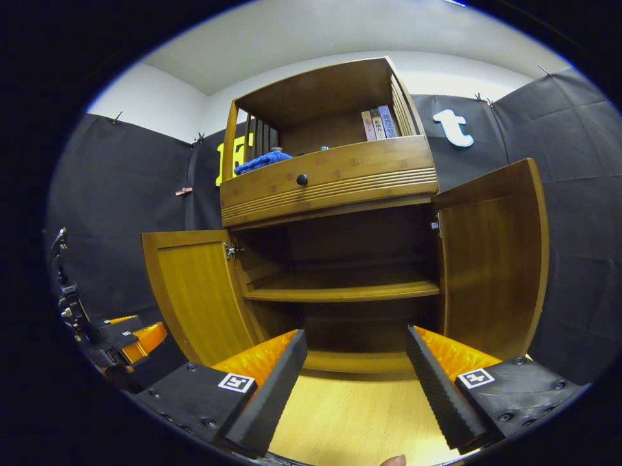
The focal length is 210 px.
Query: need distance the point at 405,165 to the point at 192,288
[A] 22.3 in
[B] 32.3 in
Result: A
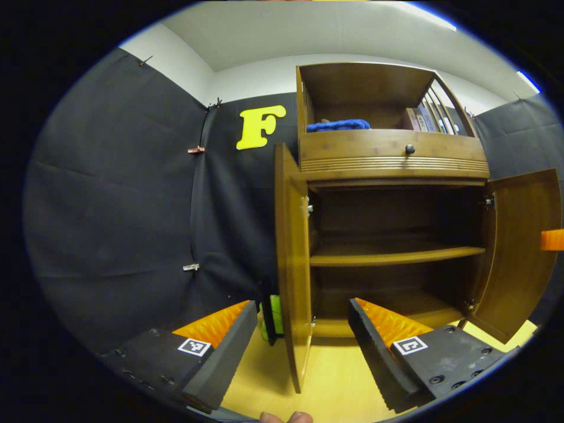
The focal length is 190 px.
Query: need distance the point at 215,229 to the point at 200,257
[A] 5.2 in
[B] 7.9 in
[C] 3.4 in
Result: B
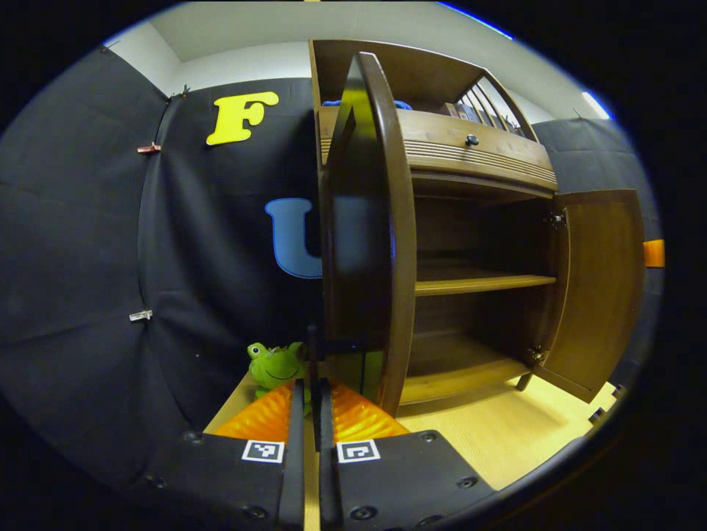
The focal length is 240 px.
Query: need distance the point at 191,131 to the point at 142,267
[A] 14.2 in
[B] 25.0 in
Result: B
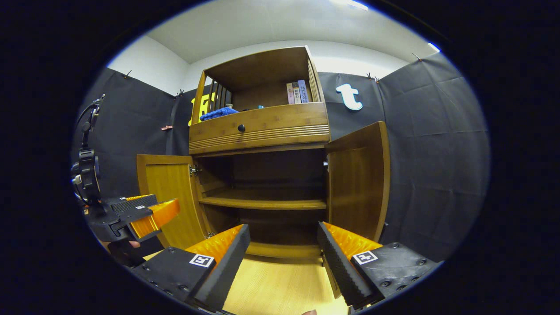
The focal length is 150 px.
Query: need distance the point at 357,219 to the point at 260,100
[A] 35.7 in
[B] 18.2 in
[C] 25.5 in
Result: A
